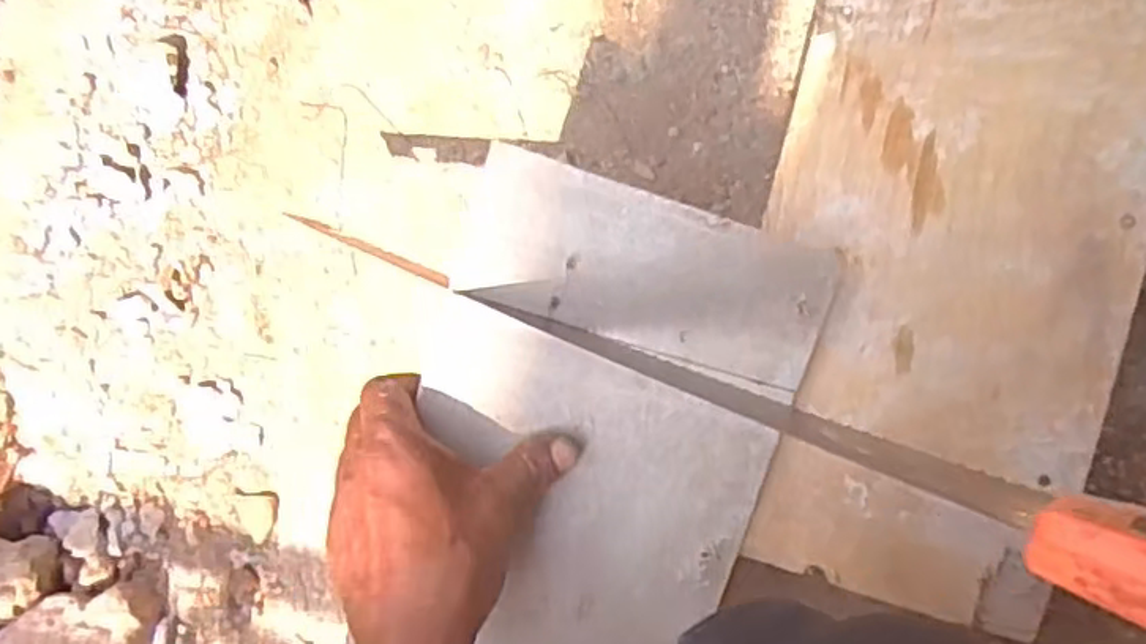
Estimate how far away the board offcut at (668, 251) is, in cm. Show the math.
Endpoints: (468, 214), (819, 330)
Real size: about 17.4 cm
Apparent size = sqrt((819 - 468)^2 + (330 - 214)^2) = 370 px
Focal length: about 920 px
Depth = focal length * real size / apparent size = 920 * 17.4 / 370 = 43.3 cm
